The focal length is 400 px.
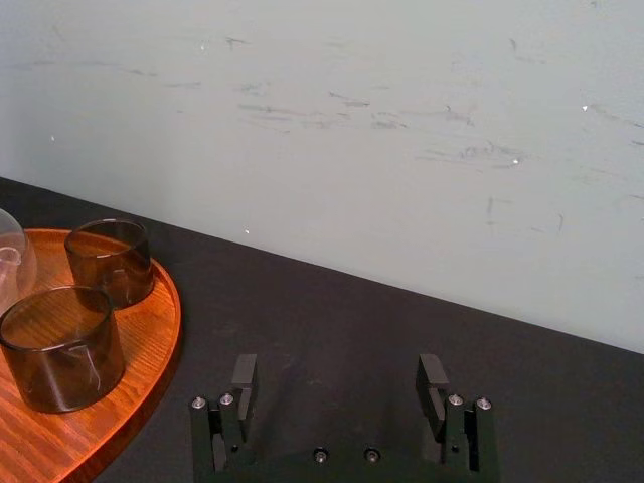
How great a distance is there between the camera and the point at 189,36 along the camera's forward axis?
0.405m

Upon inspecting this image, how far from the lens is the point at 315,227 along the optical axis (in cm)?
45.8

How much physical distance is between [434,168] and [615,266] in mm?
193

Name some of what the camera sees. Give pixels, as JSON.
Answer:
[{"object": "glass", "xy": [60, 347]}]

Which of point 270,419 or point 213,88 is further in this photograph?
point 213,88

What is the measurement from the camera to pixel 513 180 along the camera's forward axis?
366 millimetres

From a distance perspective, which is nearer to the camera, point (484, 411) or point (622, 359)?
point (484, 411)

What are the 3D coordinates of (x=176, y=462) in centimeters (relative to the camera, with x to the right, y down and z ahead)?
(-9.4, 13.6, 24.9)

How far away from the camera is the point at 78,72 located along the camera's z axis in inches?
18.48

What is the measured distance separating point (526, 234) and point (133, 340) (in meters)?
0.372

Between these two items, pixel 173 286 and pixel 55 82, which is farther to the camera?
pixel 55 82

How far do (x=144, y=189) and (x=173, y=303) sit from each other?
0.218m

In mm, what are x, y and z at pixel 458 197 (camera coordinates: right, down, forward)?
(132, -49, 390)

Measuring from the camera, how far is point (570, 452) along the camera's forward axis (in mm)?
283

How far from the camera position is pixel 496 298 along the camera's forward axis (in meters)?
0.422

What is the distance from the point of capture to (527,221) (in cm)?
37.8

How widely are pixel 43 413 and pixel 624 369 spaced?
47.9 cm

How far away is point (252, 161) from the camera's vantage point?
44.7 centimetres
